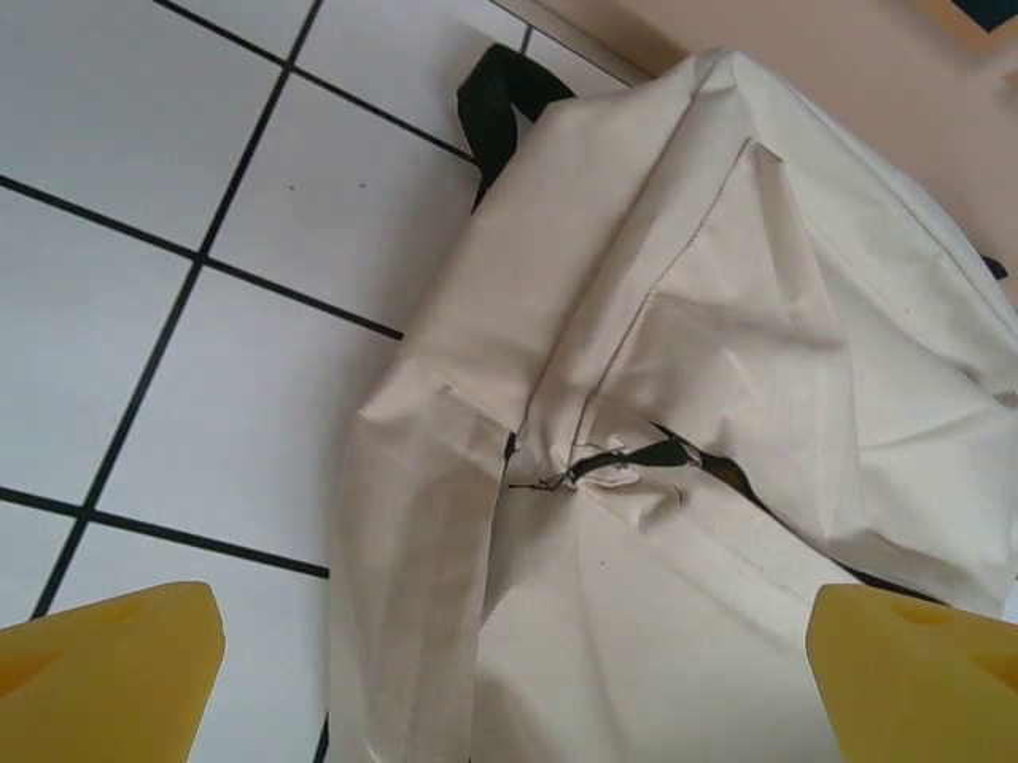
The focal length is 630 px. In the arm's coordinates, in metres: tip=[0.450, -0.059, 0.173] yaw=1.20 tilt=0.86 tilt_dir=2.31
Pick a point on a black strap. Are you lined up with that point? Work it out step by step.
Black strap: pixel (506, 80)
Spot straight below the gripper: (326, 588)
Error right in the picture ~ 0.060 m
Error up in the picture ~ 0.219 m
Picture right, in the arm's axes = (cos(yaw), sin(yaw)) = (cos(1.20), sin(1.20)) = (0.362, 0.932)
Picture up, in the arm's axes = (-sin(yaw), cos(yaw)) = (-0.932, 0.362)
Move = error right * picture right + error up * picture up = 0.060 * (0.362, 0.932) + 0.219 * (-0.932, 0.362) = (-0.182, 0.135) m
Goal = tip + move = (0.450, -0.059) + (-0.182, 0.135) = (0.268, 0.076) m
Length of the move = sqrt((-0.182)**2 + 0.135**2) = 0.227 m
Lined up (within 0.02 m)? 0.227 >= 0.02, so no
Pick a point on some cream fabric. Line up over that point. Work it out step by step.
Cream fabric: pixel (691, 258)
Spot straight below the gripper: (326, 588)
Error right in the picture ~ 0.131 m
Error up in the picture ~ 0.132 m
Picture right, in the arm's axes = (cos(yaw), sin(yaw)) = (cos(1.20), sin(1.20)) = (0.362, 0.932)
Picture up, in the arm's axes = (-sin(yaw), cos(yaw)) = (-0.932, 0.362)
Move = error right * picture right + error up * picture up = 0.131 * (0.362, 0.932) + 0.132 * (-0.932, 0.362) = (-0.076, 0.170) m
Goal = tip + move = (0.450, -0.059) + (-0.076, 0.170) = (0.374, 0.111) m
Length of the move = sqrt((-0.076)**2 + 0.170**2) = 0.186 m
Lined up before the move (within 0.02 m)? 0.186 >= 0.02, so no
